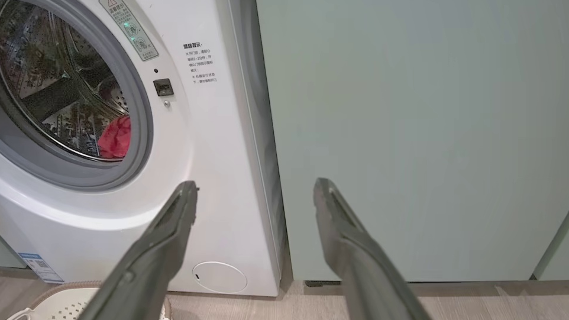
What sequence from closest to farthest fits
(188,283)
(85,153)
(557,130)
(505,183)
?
(557,130), (505,183), (85,153), (188,283)

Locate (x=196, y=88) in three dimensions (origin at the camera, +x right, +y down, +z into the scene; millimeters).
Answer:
(-107, -87, 341)

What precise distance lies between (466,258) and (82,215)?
696mm

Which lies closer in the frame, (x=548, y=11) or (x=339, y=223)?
(x=339, y=223)

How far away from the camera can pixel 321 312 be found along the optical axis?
2.030 ft

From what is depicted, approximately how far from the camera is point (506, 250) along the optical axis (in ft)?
1.666

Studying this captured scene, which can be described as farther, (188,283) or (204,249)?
(188,283)

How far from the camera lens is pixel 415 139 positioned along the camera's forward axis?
1.267ft

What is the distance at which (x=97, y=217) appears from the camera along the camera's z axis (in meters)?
0.524

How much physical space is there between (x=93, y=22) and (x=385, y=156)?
0.407 m

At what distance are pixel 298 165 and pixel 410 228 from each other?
213 millimetres

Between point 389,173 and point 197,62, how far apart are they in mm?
295

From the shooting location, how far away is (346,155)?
1.322ft

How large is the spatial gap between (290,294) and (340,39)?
54.3 centimetres

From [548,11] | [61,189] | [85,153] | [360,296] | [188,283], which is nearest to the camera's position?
[360,296]

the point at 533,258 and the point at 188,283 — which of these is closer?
the point at 533,258

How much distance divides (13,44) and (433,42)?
76.7 centimetres

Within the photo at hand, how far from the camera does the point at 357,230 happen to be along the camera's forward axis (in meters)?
0.085

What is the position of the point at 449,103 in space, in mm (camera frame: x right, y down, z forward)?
(194, -66, 357)

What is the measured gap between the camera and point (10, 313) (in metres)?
0.667

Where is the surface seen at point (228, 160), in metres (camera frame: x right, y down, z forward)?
(-0.079, 0.002, 0.406)

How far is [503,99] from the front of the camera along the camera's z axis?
352mm

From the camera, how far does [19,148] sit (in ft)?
1.489
